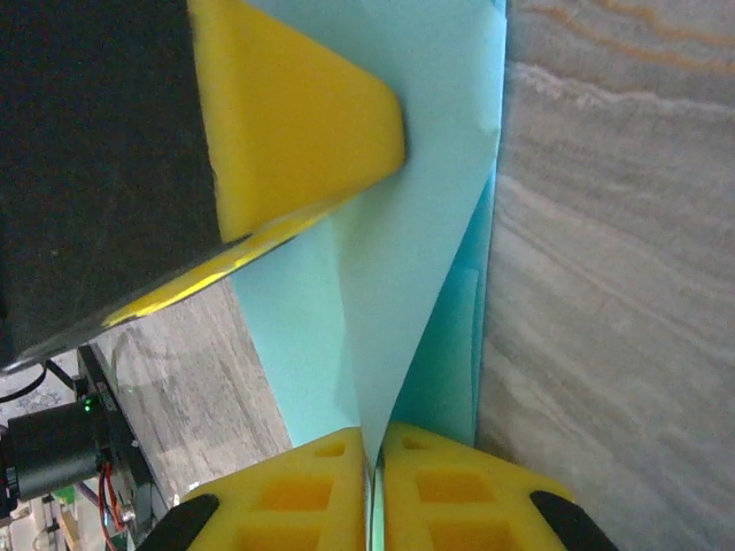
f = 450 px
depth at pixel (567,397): 0.07 metres
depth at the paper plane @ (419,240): 0.09 metres
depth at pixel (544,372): 0.07 metres
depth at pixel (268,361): 0.14 metres
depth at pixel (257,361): 0.15 metres
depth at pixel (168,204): 0.06 metres
